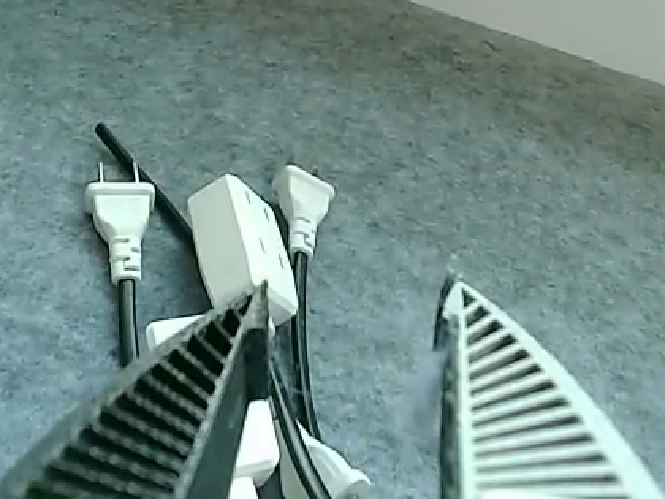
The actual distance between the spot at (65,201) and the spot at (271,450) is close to 119 mm.
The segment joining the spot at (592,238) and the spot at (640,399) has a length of 83 mm.
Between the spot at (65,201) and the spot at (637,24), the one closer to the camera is the spot at (65,201).
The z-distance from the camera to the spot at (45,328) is 210 mm.
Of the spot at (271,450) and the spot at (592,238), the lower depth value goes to the spot at (271,450).
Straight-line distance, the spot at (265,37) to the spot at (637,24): 224 mm.
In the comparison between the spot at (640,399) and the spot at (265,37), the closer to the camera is the spot at (640,399).
